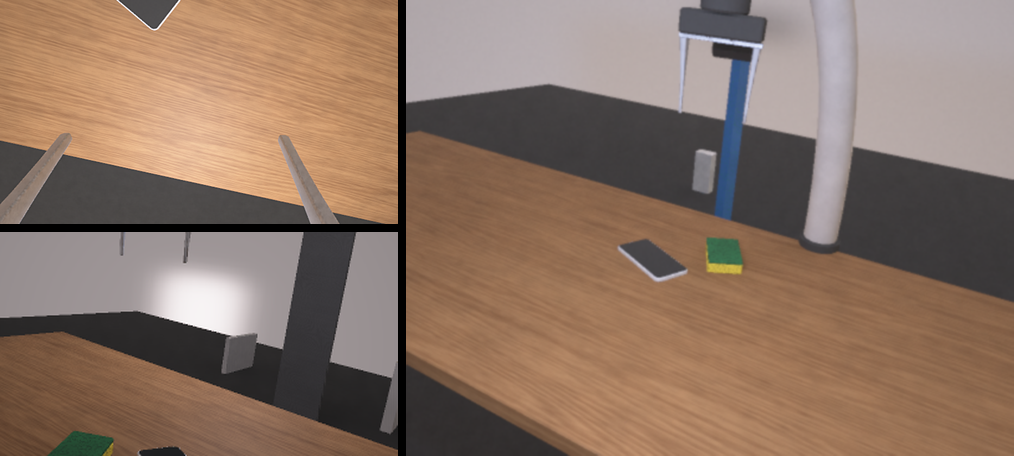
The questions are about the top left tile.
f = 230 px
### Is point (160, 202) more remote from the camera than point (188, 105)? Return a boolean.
true

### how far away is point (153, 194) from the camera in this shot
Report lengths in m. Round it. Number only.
1.86

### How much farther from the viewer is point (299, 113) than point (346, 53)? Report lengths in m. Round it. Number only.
0.07

